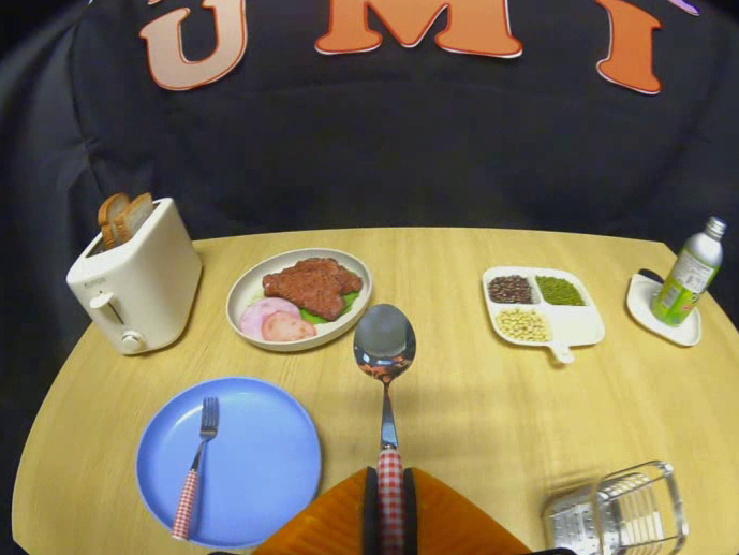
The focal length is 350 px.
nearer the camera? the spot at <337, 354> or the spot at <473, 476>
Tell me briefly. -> Going with the spot at <473, 476>.
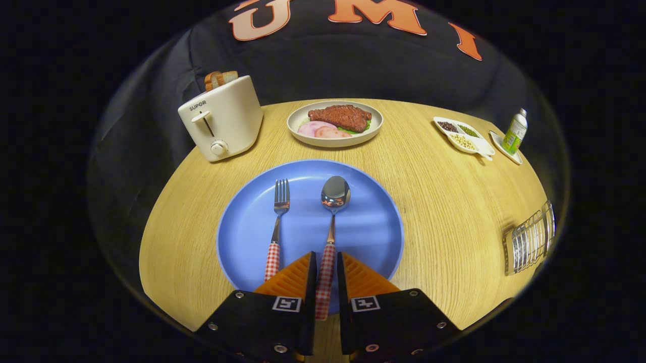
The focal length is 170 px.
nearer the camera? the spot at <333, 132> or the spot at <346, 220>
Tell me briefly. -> Going with the spot at <346, 220>.
